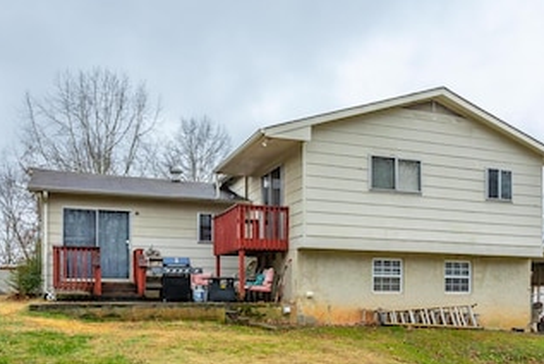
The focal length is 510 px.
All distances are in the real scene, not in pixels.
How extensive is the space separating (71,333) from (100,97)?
20583 millimetres

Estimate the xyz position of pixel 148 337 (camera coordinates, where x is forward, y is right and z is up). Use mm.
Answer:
(8567, -2101, -2662)

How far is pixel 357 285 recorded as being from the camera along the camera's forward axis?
12.2m

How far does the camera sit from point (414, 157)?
42.0 ft

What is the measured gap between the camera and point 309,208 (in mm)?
11611

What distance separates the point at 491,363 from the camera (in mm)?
9285

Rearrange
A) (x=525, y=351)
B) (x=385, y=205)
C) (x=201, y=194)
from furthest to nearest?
(x=201, y=194), (x=385, y=205), (x=525, y=351)

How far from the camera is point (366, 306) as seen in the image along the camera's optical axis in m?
12.2

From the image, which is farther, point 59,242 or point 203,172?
point 203,172

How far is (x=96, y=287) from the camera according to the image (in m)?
12.4

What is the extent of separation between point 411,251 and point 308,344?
4.38m

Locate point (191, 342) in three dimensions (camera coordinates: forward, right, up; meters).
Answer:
(8.32, -1.33, -2.68)

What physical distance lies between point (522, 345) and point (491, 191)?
4281 mm

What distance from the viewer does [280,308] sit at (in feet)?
38.9

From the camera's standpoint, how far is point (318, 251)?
11.9 metres

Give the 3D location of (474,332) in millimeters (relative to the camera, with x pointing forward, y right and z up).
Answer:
(11960, 4870, -3625)

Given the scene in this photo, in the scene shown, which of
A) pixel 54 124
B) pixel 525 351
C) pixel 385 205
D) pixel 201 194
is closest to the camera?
pixel 525 351

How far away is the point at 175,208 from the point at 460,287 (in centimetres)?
844

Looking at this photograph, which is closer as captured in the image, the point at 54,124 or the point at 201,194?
the point at 201,194

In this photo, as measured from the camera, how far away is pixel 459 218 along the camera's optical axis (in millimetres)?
12961

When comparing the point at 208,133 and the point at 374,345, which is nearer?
the point at 374,345

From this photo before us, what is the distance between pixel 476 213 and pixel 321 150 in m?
4.61

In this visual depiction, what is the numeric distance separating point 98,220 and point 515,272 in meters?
11.8
